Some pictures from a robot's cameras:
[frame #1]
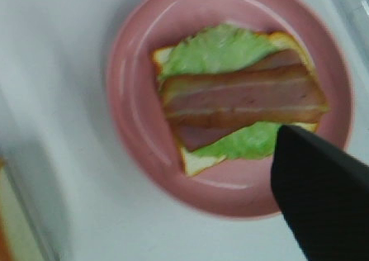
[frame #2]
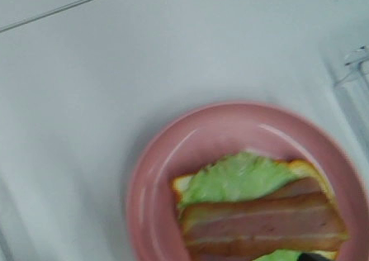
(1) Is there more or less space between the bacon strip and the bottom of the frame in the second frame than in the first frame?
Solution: less
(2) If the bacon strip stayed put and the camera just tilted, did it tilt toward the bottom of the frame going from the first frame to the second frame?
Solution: no
